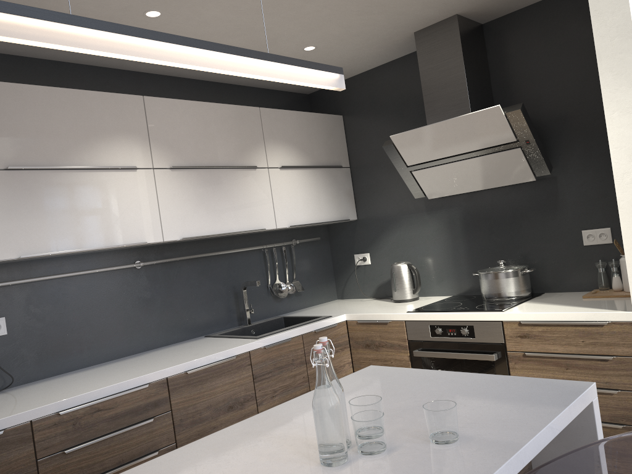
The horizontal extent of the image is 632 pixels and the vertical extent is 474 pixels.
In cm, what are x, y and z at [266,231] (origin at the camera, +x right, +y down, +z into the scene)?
(-33, -4, 363)

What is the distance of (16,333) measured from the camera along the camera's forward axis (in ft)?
8.77

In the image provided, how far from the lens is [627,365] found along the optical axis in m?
2.39

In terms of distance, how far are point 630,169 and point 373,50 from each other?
1795mm

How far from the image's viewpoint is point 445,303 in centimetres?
329

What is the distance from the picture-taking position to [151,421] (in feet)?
8.11

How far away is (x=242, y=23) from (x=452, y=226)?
1.81 meters

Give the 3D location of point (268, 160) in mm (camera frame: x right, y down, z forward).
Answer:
(-309, -493, 3540)

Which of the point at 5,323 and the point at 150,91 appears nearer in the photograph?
the point at 5,323

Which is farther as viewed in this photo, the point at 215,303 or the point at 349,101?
the point at 349,101

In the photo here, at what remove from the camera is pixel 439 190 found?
3.51m

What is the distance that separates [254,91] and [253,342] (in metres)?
1.91

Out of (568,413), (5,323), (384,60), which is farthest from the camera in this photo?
(384,60)

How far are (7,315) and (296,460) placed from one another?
2.00 meters

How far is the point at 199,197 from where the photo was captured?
3132mm

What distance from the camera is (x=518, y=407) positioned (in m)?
1.41

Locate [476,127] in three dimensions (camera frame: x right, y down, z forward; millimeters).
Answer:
(892, -607, 3035)

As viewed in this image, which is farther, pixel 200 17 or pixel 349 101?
pixel 349 101

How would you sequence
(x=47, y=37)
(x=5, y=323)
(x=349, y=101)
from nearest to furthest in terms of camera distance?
(x=47, y=37) → (x=5, y=323) → (x=349, y=101)

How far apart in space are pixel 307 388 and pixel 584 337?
4.96 feet

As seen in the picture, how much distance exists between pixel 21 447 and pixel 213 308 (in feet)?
5.00

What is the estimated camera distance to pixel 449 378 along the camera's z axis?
176 centimetres

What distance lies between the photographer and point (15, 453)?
2083 mm
